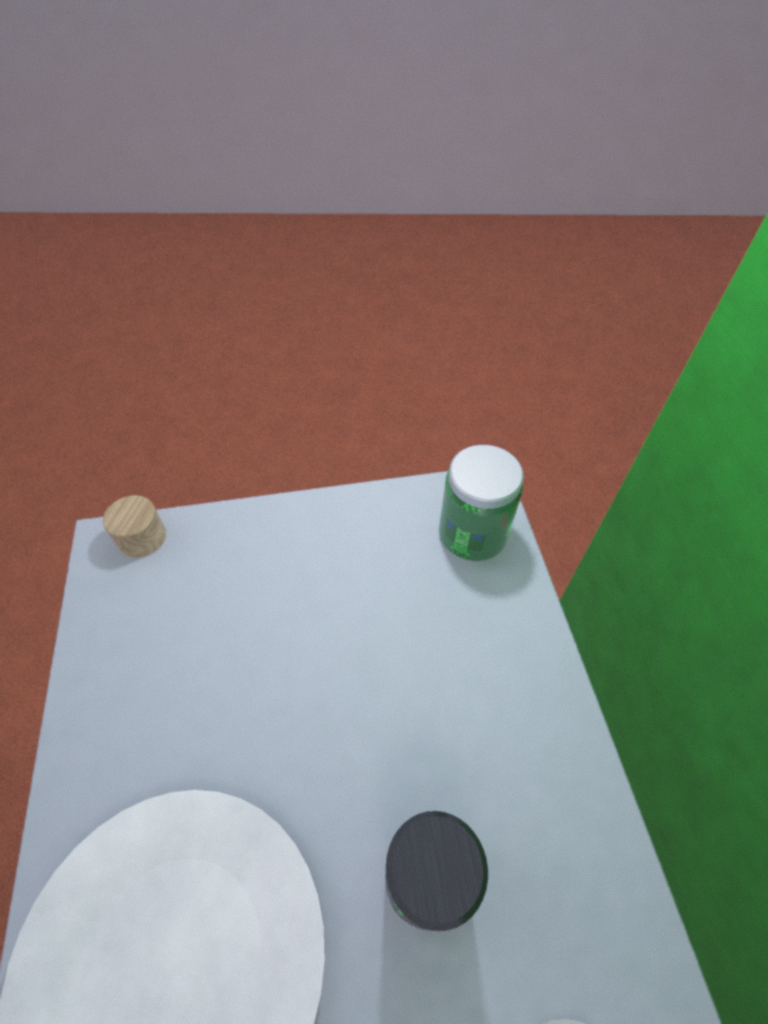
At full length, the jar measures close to 13 cm.
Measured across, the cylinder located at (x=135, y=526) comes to 5 cm.
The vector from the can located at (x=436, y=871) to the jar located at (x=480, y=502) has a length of 31 cm.
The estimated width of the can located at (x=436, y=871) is 6 cm.
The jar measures 7 cm across.
